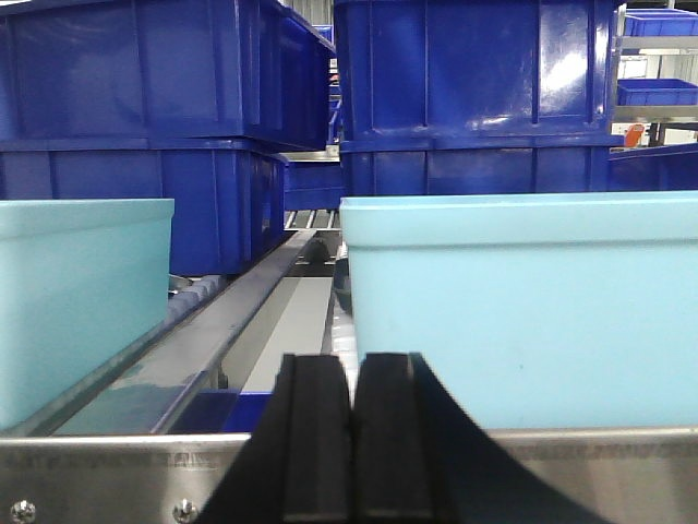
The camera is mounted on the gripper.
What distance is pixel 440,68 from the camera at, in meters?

0.660

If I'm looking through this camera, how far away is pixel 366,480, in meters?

0.078

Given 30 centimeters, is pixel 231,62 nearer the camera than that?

no

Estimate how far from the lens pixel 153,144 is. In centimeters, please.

62.8

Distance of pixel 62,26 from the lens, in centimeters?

64.0

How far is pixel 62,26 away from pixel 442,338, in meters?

0.615

